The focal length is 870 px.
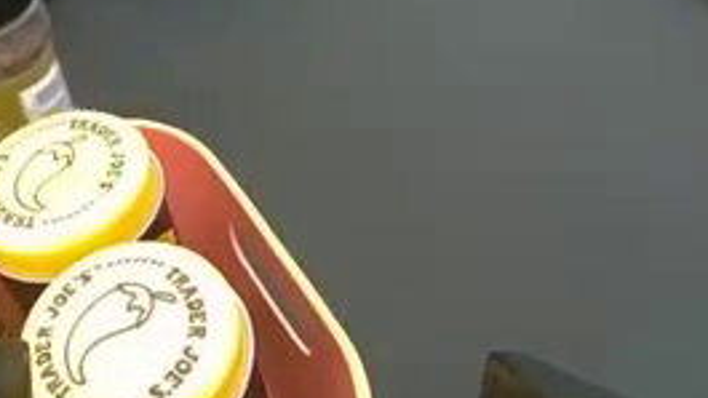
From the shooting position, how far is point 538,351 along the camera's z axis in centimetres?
29.3

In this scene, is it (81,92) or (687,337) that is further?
(81,92)

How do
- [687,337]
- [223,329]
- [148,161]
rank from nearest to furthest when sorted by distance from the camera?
[223,329] < [148,161] < [687,337]

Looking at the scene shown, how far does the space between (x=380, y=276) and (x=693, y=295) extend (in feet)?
0.326

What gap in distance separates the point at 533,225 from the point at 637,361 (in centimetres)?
6.0

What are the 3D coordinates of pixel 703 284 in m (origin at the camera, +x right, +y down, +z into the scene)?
(0.111, 0.028, 0.306)

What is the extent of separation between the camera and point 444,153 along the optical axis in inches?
13.82

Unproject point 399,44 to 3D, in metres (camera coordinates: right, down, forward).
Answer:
(0.018, -0.068, 0.394)

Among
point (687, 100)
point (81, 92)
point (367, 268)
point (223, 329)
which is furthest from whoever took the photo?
point (81, 92)

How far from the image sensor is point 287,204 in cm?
33.9

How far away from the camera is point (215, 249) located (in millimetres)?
263

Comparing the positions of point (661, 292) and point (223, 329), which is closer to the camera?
point (223, 329)

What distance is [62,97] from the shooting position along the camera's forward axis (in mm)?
320

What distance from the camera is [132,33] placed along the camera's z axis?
41.6cm

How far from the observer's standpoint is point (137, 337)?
0.172m

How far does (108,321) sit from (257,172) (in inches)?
7.11

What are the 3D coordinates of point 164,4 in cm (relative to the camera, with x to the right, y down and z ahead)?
(-9.6, -9.8, 42.7)

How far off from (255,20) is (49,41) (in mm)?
127

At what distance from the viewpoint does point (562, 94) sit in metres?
0.367

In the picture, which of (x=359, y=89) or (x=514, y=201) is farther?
(x=359, y=89)

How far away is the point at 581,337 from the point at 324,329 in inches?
4.57

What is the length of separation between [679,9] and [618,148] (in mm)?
84

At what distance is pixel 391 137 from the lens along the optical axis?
0.358 metres
